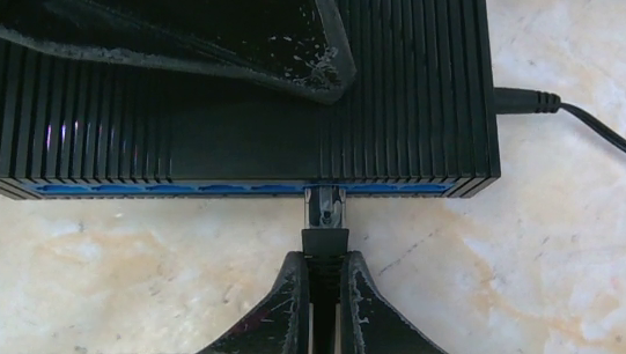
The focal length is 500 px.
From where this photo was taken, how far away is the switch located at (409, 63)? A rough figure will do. 6in
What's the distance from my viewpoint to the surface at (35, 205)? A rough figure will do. 6in
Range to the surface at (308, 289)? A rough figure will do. 4in
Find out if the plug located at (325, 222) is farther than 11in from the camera nope
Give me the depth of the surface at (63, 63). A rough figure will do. 5in
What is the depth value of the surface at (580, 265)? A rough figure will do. 6in
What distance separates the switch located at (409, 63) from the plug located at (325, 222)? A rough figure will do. 2in
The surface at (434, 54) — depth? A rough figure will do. 6in
